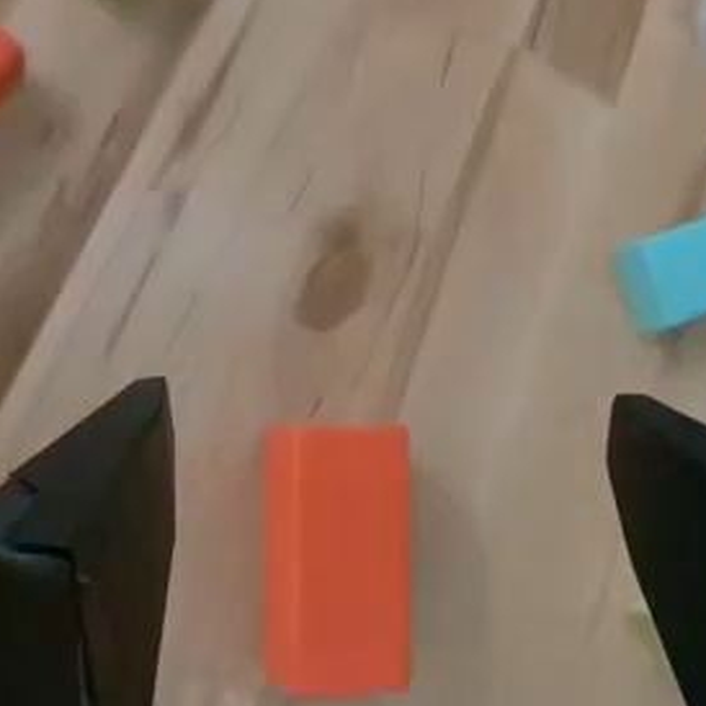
how long the red bar seen at (333, 555) is?
1. 6.1 centimetres
2. 2.9 centimetres
Answer: 1
How wide should I open the fingers to get around the red bar seen at (333, 555)?
1. 3.7 centimetres
2. 2.3 centimetres
Answer: 1
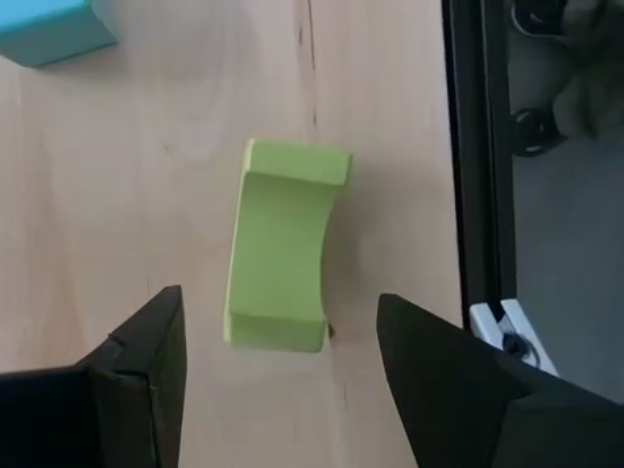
how long the green block seen at (281, 248) is?
1. 3.0 centimetres
2. 11.0 centimetres
3. 5.8 centimetres
4. 1.6 centimetres
Answer: 3
How wide should I open the fingers to get around the green block seen at (281, 248)?
1. 2.7 centimetres
2. 1.3 centimetres
Answer: 1
